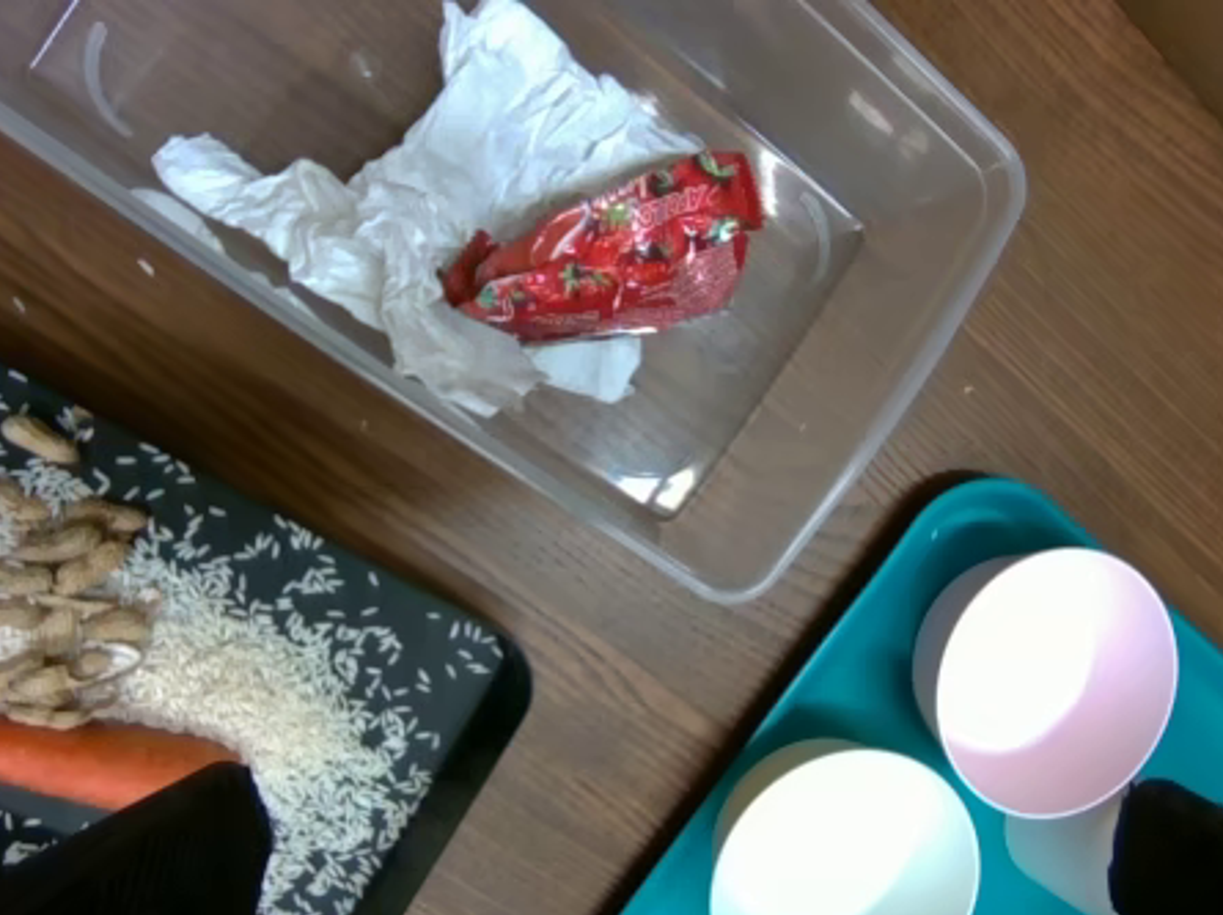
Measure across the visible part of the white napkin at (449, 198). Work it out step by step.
True size: about 12.7 cm
Opposite edges: (356, 318), (566, 50)
Apparent size = sqrt((566 - 356)^2 + (318 - 50)^2) = 340 px
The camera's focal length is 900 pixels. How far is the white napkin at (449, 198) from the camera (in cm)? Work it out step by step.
Depth = focal length * true size / apparent size = 900 * 12.7 / 340 = 33.6 cm
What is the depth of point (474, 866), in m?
0.38
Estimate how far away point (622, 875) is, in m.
0.40
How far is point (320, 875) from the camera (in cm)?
36.4
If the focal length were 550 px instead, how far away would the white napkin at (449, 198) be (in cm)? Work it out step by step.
Depth = focal length * true size / apparent size = 550 * 12.7 / 340 = 20.5 cm
